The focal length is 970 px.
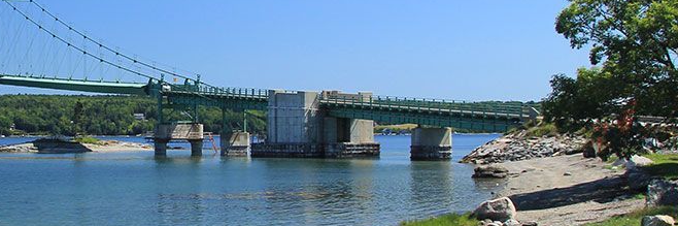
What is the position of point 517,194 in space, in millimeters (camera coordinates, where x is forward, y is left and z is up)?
(35518, -6077, -2813)

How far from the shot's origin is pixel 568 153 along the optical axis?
68372 millimetres

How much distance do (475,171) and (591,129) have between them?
78.9 ft

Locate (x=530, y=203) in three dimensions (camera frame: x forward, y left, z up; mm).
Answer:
(29932, -5465, -2635)

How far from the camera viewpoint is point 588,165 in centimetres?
5086

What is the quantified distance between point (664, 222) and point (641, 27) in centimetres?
1343

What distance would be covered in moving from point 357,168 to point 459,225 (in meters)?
45.1

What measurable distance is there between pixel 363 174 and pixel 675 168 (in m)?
27.6

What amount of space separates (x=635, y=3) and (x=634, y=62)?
2.63 meters

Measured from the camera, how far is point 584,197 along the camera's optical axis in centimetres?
2977

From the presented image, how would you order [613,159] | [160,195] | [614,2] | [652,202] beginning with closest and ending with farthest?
[652,202] → [614,2] → [160,195] → [613,159]

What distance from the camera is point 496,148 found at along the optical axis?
79415 mm

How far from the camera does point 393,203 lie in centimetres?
3697

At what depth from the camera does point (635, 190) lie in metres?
28.1

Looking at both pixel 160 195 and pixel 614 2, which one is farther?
pixel 160 195

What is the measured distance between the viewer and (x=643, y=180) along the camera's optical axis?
95.9 feet

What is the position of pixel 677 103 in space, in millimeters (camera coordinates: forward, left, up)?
(28860, -9183, 287)

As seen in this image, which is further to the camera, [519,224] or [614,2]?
[614,2]

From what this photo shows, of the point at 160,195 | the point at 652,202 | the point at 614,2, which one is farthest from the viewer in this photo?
the point at 160,195

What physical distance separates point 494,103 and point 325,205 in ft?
161

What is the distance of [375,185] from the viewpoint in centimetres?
4935

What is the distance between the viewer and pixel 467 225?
78.9 ft

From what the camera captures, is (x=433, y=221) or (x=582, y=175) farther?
(x=582, y=175)
